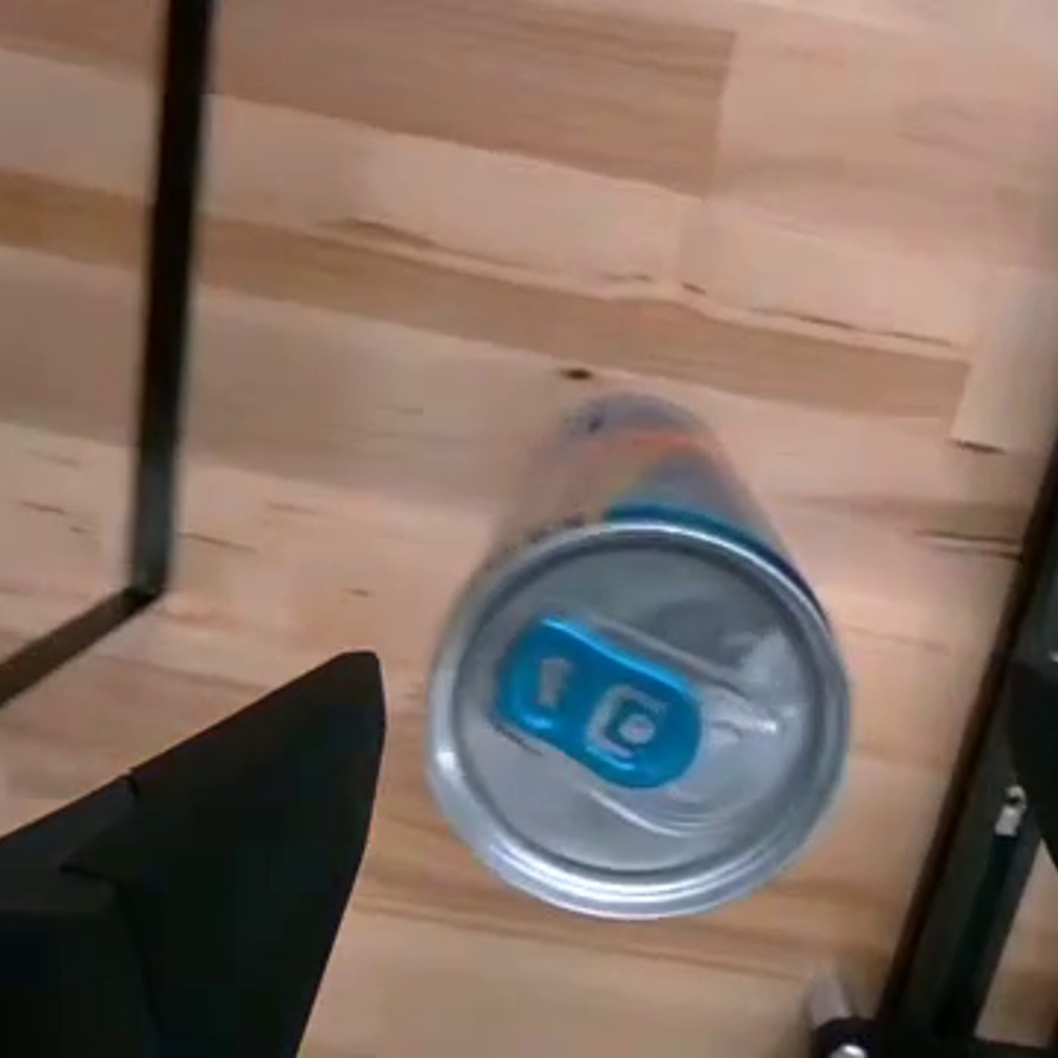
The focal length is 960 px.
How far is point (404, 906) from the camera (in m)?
0.278
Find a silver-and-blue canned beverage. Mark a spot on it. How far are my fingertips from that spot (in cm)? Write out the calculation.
Where the fingertips would meet: at (722, 690), depth: about 10.9 cm
Silver-and-blue canned beverage: at (642, 674), depth: about 11.3 cm
Forward = object depth - fingertip depth = 11.3 - 10.9 = 0.4 cm
Right of the fingertips: about -0.9 cm
Down from the fingertips: about -0.1 cm
Straight-line distance = sqrt(forward^2 + right^2 + down^2) = sqrt(0.4^2 + (-0.9)^2 + (-0.1)^2) = 1.0 cm
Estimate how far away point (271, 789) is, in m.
0.077
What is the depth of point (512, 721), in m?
0.115
